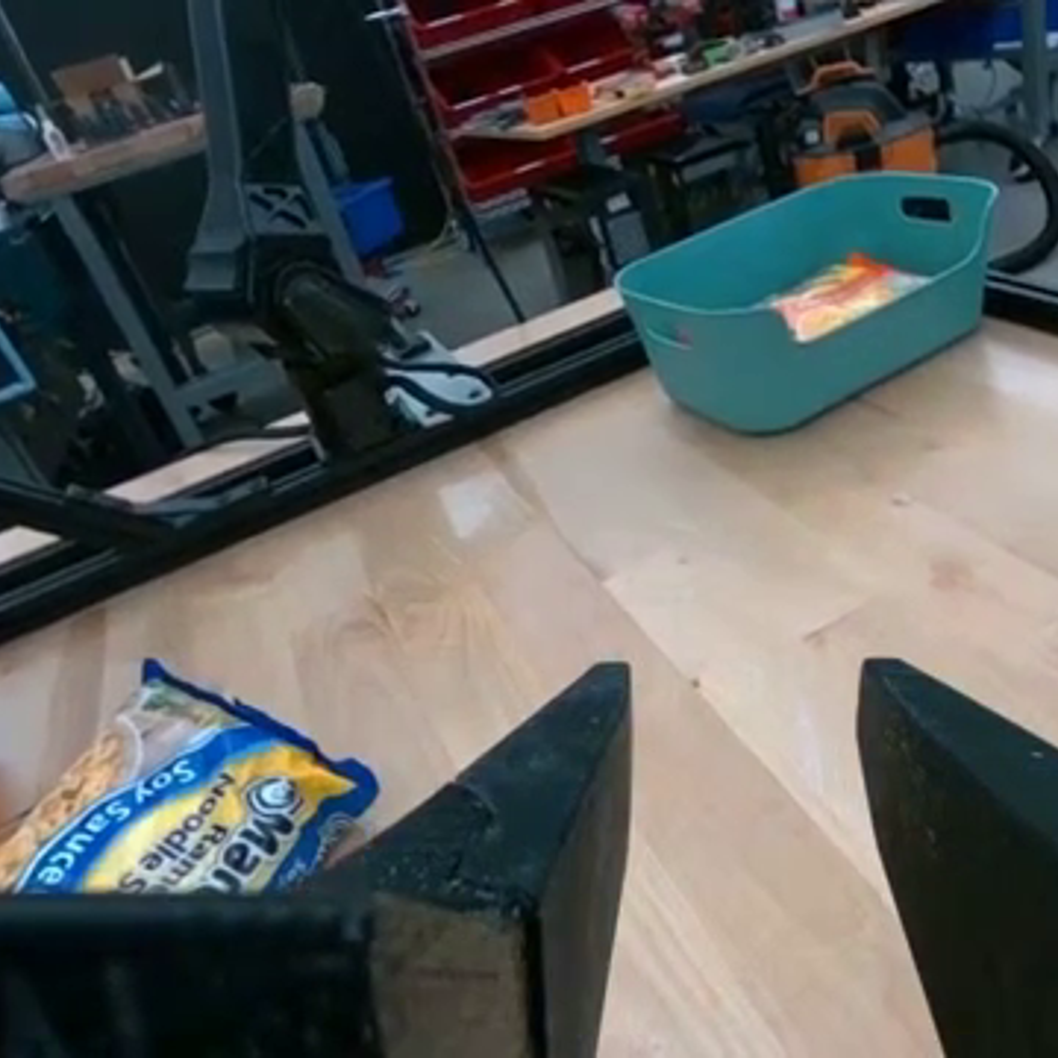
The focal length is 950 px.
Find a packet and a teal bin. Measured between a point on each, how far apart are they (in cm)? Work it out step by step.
Packet: at (207, 806), depth: about 31.0 cm
Teal bin: at (753, 380), depth: about 49.4 cm
Offset in the image plane: about 26.1 cm
Depth offset = 49.4 - 31.0 = 18.4 cm
Distance = sqrt(offset in the image plane^2 + depth offset^2) = sqrt(26.1^2 + 18.4^2) = 31.9 cm
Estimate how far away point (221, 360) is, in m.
2.758
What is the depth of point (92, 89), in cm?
261.1
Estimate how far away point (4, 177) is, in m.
2.231
